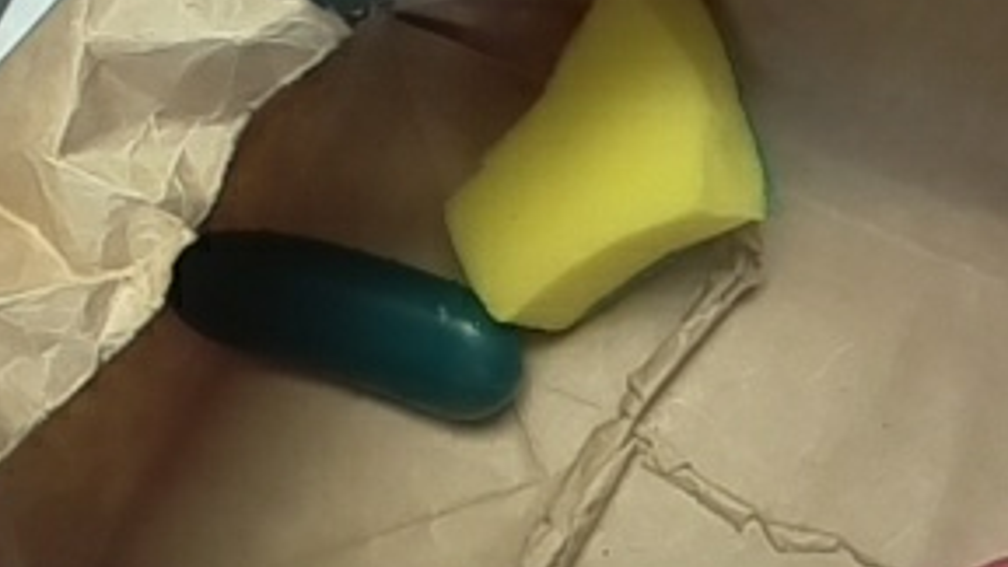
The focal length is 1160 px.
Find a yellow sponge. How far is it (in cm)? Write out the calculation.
Location: (628, 162)
Opposite edges: (451, 233), (728, 77)
Size in the image = √((728 − 451)² + (233 − 77)²) = 318 px
Real size ≈ 5.5 cm
Distance from the camera = focal length × real size / size in the image = 1160 × 5.5 / 318 = 20.1 cm
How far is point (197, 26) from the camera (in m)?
0.136
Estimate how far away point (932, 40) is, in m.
0.206
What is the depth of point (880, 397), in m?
0.219
